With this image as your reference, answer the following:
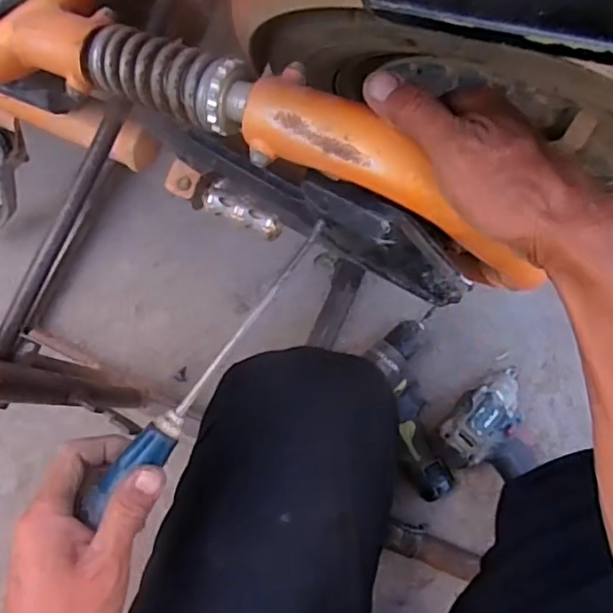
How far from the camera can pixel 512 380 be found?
27.86 inches

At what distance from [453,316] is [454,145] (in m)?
0.48

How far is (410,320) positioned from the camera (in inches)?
28.59

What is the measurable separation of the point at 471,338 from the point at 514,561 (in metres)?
0.31

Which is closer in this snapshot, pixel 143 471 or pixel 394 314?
pixel 143 471

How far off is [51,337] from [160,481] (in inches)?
16.67

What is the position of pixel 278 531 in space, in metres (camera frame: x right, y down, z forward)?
(-0.020, 0.159, 0.422)

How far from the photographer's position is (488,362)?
2.435ft

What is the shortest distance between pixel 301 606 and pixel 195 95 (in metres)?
0.34

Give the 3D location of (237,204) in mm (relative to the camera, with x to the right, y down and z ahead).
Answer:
(-60, -89, 525)

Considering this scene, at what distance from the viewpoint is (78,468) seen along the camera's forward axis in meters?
0.37

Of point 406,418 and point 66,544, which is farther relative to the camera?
point 406,418

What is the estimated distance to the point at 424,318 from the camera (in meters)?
0.74

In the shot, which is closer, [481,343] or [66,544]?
[66,544]

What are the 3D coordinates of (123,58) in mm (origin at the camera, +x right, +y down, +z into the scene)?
(-112, -152, 367)

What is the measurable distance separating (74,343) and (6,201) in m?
0.18

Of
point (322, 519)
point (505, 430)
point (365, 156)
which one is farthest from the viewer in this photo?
point (505, 430)

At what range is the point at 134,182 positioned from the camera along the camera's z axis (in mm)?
746

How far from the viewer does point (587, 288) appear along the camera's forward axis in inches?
11.13

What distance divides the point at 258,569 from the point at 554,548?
0.24 metres

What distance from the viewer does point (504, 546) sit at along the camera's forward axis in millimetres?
503

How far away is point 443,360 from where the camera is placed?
2.451 feet

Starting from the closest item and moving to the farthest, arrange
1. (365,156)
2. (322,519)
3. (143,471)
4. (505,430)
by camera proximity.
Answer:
(365,156) → (143,471) → (322,519) → (505,430)
